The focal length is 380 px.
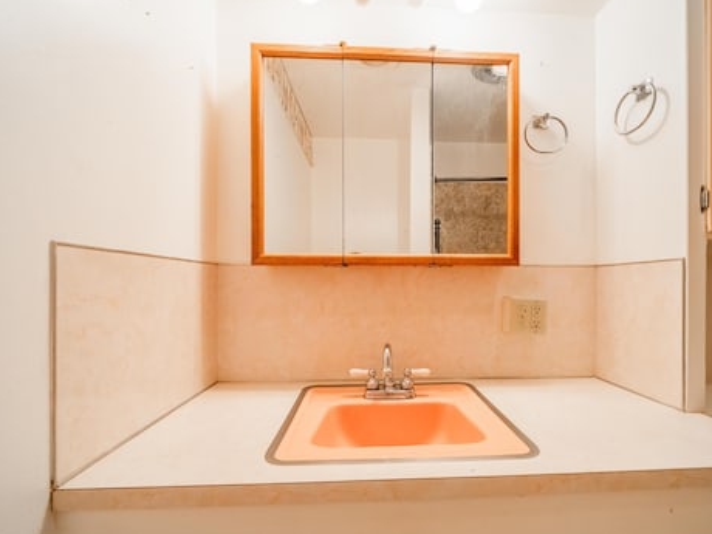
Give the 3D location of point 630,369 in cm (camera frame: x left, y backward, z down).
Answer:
(-79, -98, 29)

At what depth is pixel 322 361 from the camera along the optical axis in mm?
1166

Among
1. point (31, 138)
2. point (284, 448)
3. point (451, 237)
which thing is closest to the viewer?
point (31, 138)

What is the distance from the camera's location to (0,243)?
52 centimetres

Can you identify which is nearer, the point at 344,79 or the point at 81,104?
the point at 81,104

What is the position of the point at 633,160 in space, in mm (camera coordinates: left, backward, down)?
(-784, -1003, -297)

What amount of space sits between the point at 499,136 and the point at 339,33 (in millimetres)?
586

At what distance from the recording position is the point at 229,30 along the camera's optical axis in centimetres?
123

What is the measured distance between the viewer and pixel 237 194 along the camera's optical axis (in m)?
1.21

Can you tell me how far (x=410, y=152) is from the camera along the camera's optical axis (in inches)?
44.6

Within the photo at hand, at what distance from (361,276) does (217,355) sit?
1.65 ft

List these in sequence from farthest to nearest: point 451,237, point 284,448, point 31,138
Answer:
point 451,237, point 284,448, point 31,138

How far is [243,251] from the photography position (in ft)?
3.95

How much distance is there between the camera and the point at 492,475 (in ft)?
1.85

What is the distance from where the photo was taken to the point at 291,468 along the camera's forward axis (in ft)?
2.05

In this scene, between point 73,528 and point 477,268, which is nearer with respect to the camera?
point 73,528

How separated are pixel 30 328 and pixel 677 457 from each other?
1.03m

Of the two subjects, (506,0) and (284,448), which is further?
(506,0)

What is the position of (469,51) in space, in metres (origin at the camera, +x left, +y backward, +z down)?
(-0.36, -1.17, -0.65)

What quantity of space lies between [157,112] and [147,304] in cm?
42

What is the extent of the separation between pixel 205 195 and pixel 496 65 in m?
0.94

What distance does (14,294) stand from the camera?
54 centimetres

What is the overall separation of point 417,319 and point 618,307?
0.60 metres
